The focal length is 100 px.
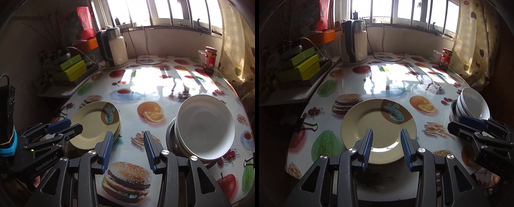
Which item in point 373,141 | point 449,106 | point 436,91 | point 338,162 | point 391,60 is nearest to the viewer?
point 338,162

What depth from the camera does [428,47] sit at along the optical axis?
0.608m

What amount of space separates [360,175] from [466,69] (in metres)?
0.831

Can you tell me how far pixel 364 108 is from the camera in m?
0.220

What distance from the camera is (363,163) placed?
7.1 centimetres

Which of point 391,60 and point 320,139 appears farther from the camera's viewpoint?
point 391,60

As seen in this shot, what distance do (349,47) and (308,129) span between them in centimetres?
34.1

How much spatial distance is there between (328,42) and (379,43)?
13.78 inches

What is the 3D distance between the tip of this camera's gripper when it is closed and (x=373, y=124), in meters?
0.075

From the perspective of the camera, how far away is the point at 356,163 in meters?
0.068

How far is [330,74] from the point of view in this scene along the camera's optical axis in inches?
14.89

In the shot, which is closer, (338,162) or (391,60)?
(338,162)

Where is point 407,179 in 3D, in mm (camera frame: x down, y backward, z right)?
(135, -142, 39)

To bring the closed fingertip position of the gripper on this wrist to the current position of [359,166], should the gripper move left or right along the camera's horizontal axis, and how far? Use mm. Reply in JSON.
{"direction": "left", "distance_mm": 21}

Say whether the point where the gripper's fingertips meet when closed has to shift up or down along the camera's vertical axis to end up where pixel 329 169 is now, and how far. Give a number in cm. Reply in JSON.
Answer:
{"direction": "down", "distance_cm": 1.7}

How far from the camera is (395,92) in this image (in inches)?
12.09

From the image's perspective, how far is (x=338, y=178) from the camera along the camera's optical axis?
0.046 meters

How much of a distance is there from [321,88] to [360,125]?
254mm

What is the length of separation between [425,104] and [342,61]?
0.516m

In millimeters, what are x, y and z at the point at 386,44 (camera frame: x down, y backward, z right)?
(-445, -600, 4)

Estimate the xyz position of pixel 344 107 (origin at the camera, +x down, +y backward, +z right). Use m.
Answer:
(0.001, -0.256, -0.115)

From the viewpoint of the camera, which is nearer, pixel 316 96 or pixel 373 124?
pixel 373 124

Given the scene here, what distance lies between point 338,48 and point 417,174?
2.680 feet

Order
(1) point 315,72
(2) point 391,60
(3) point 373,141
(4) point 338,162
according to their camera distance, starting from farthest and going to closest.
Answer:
(2) point 391,60, (1) point 315,72, (3) point 373,141, (4) point 338,162

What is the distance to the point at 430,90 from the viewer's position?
1.077 feet

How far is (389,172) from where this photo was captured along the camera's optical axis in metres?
0.153

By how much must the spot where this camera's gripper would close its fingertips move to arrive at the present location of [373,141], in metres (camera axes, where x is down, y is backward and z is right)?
(0.032, -0.049, -0.023)
